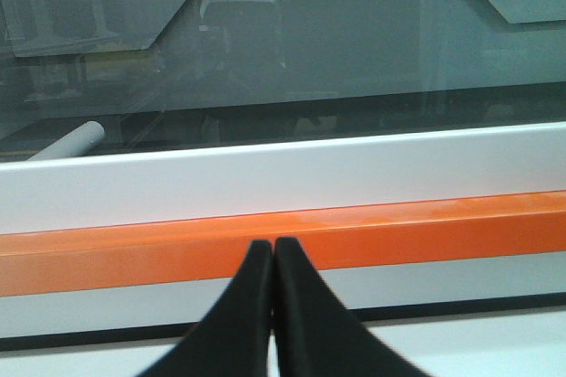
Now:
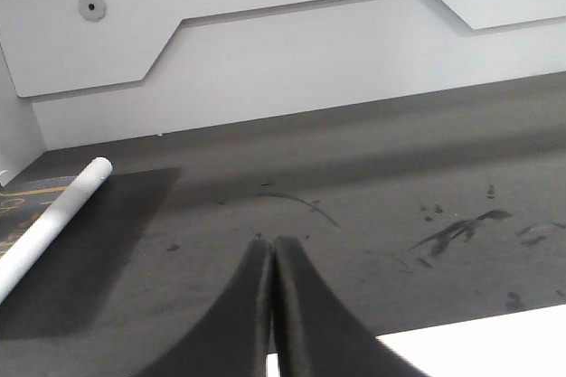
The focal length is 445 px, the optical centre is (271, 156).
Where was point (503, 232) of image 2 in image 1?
hidden
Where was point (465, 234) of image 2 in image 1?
hidden
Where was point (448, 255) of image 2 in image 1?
hidden
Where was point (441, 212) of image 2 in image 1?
hidden
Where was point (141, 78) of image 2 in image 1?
[147, 47]
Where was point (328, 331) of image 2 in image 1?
on the gripper
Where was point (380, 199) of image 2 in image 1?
hidden
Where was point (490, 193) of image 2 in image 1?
hidden
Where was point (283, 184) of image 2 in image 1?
hidden
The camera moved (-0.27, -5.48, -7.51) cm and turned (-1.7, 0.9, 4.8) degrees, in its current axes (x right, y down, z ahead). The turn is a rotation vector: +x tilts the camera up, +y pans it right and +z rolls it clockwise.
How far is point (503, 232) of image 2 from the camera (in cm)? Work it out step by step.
Same point in image 1: hidden, so can't triangulate
Depth ≈ 47.5 cm
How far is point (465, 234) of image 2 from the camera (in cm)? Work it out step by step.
Same point in image 1: hidden, so can't triangulate
Depth ≈ 48.1 cm
